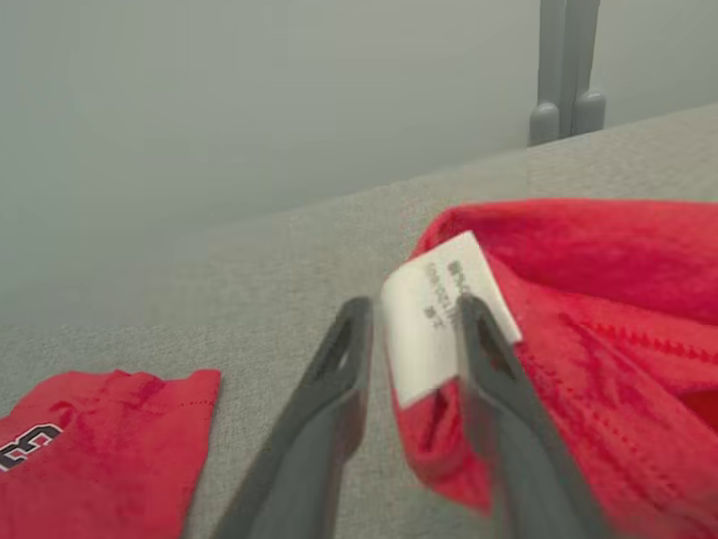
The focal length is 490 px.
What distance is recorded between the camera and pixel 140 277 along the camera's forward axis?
0.381 meters

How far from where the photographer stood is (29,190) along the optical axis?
616mm

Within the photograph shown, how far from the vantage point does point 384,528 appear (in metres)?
0.195

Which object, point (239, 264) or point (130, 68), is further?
point (130, 68)

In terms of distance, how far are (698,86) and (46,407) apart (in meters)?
0.787

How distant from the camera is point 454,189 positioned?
362 millimetres

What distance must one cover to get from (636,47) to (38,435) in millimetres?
706

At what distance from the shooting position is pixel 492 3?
535 mm

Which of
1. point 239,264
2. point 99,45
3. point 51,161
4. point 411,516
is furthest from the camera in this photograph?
point 51,161

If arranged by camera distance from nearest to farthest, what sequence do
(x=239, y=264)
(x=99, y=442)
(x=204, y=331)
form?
1. (x=99, y=442)
2. (x=204, y=331)
3. (x=239, y=264)

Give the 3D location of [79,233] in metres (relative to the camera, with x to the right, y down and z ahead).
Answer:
(-0.364, -0.047, 0.666)

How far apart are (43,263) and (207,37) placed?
39.2 cm

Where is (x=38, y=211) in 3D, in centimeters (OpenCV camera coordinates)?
(-39.9, -7.2, 63.7)

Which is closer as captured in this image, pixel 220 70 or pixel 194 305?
pixel 194 305

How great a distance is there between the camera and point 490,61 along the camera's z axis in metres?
0.575

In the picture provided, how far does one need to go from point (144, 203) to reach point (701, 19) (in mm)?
732

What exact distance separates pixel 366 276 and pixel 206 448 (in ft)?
0.447

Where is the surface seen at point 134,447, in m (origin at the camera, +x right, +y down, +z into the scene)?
(-0.104, 0.083, 0.232)

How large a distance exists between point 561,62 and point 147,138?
19.84 inches

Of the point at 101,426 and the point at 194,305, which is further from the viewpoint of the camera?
the point at 194,305

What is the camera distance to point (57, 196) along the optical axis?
2.051 feet

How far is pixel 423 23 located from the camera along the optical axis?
0.540m

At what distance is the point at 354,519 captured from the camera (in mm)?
200
